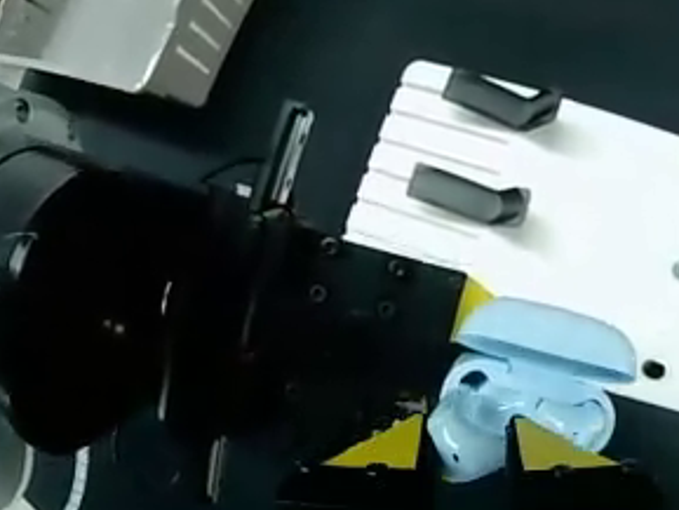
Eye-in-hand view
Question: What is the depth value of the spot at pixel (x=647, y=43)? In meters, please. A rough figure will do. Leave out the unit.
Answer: 0.25

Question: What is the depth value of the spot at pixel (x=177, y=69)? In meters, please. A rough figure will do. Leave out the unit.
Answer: 0.33

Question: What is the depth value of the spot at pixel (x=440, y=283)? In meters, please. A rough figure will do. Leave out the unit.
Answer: 0.14

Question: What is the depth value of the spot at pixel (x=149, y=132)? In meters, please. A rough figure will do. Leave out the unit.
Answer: 0.39

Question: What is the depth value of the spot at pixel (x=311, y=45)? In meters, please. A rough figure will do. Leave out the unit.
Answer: 0.34

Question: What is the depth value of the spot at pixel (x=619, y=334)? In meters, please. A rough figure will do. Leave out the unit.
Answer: 0.11

